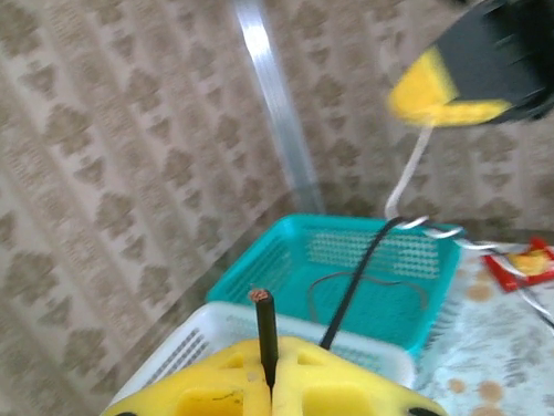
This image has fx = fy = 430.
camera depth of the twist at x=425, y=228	687 millimeters
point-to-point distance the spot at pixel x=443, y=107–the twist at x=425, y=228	471 millimeters
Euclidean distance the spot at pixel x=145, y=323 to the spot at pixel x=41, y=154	299 millimeters
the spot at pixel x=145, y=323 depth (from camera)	672 millimeters
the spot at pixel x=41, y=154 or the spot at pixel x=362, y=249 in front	the spot at pixel x=41, y=154
